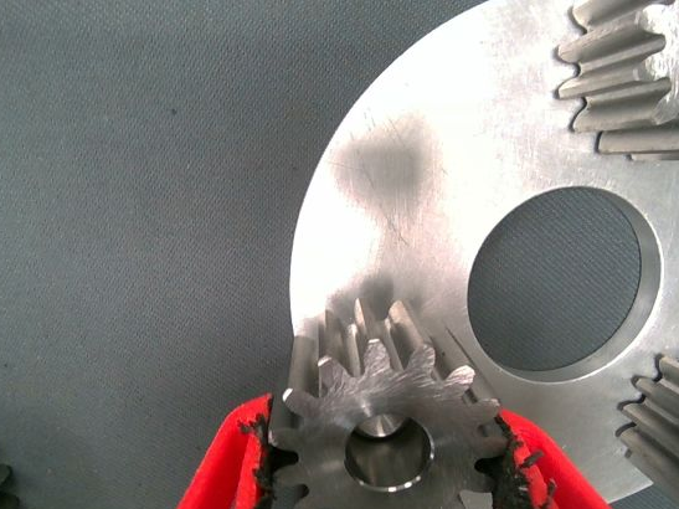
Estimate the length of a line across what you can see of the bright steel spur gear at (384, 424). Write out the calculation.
Physical size: about 3.6 cm
Endpoints: (299, 484), (467, 366)
Size in pixels = sqrt((467 - 299)^2 + (484 - 366)^2) = 205 px
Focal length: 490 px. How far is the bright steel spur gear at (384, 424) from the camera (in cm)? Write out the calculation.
Depth = focal length * physical size / size in pixels = 490 * 3.6 / 205 = 8.6 cm
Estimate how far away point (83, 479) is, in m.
0.138
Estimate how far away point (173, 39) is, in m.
0.108
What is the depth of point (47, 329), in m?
0.125
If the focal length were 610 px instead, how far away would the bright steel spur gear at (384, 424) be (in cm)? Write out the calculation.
Depth = focal length * physical size / size in pixels = 610 * 3.6 / 205 = 10.7 cm
